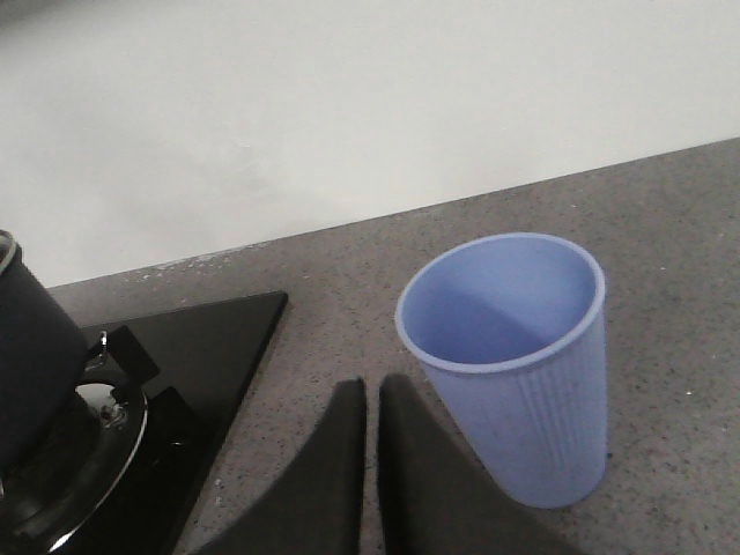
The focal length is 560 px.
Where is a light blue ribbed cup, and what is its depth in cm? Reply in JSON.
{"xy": [500, 318], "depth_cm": 26.6}
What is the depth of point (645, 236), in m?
0.383
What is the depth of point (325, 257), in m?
0.510
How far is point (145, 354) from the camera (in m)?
0.412
